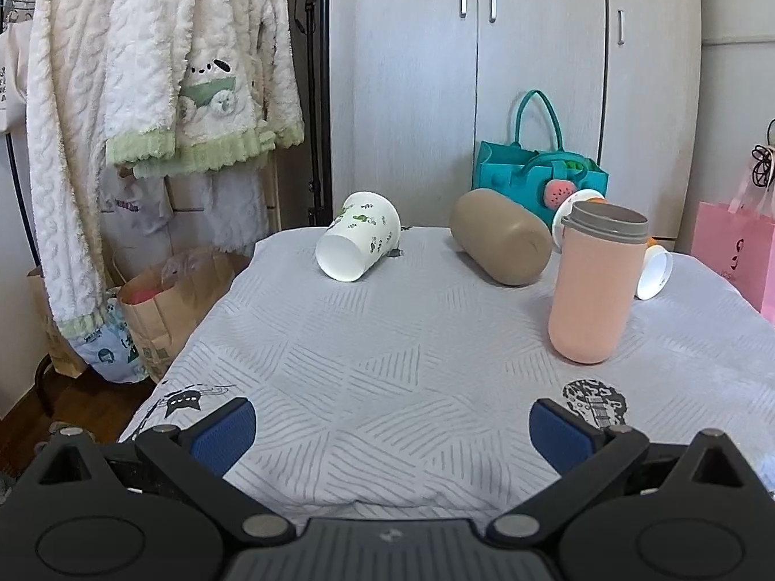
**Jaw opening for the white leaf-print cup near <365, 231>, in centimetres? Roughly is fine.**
approx. 6 cm

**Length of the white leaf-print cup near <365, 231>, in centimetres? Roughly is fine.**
approx. 10 cm

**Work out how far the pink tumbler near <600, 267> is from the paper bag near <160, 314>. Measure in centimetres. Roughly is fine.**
approx. 93 cm

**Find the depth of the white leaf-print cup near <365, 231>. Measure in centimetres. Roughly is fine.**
approx. 40 cm

